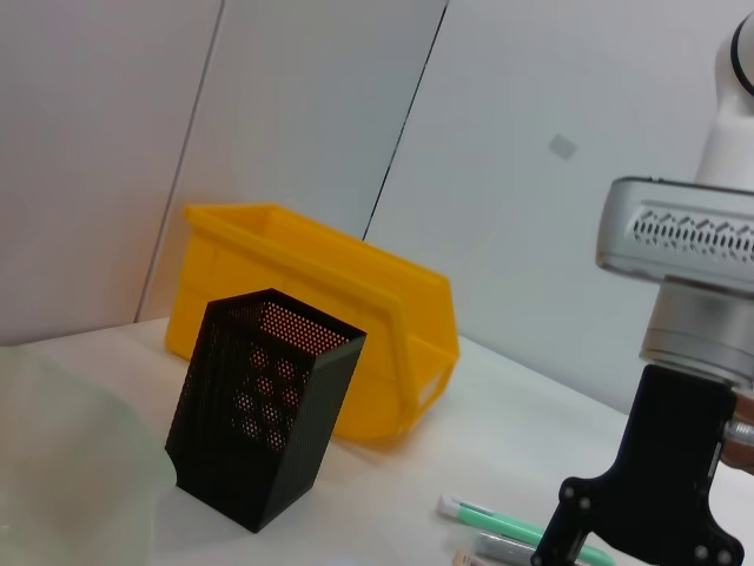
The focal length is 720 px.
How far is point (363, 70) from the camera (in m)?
0.771
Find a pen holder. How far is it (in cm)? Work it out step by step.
Location: (259, 407)
Endpoints: (218, 511), (294, 298)
Size in pixels = sqrt((294 - 218)**2 + (511 - 298)**2) = 226 px
Actual size ~ 13.1 cm
Depth = focal length * actual size / size in pixels = 720 * 13.1 / 226 = 41.7 cm
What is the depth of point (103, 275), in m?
0.550
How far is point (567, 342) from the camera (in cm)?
87.3
